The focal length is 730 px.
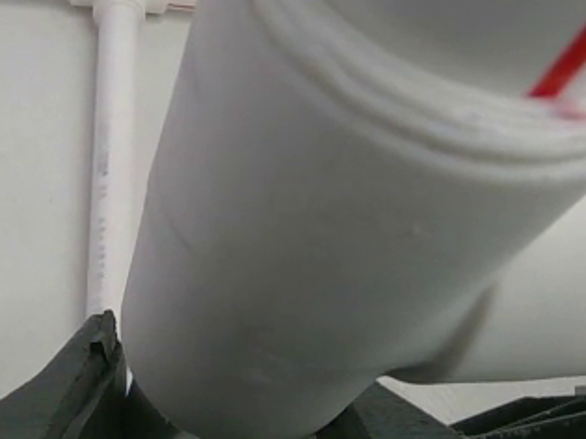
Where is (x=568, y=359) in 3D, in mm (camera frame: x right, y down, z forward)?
(29, 15, 81)

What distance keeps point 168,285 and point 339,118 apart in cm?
3.4

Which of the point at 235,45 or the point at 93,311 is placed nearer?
the point at 235,45

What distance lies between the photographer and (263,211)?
65mm

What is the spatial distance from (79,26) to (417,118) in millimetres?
469

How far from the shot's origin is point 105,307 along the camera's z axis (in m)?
0.374

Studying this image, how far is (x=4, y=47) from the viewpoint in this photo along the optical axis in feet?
1.493

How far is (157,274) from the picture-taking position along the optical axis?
8.3 cm

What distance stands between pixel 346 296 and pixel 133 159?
37.7cm

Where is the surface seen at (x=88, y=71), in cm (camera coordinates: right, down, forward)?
(-13.2, -9.5, 46.3)

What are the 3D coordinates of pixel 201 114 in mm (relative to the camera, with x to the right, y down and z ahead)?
(-8, -9, 66)

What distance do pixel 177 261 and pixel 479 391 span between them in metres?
0.362

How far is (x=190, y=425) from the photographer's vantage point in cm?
9.8

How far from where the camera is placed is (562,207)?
0.209ft

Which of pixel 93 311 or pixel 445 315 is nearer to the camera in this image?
pixel 445 315

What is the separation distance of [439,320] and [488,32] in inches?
1.20

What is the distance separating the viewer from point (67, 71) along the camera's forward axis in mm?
458

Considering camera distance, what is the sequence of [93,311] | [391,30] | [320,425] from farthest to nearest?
1. [93,311]
2. [320,425]
3. [391,30]

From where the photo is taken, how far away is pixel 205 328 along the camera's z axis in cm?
8.1

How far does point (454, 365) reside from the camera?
0.260ft

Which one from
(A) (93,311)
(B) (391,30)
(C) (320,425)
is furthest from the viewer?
(A) (93,311)

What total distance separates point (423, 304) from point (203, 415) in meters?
0.039

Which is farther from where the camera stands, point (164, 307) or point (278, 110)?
point (164, 307)
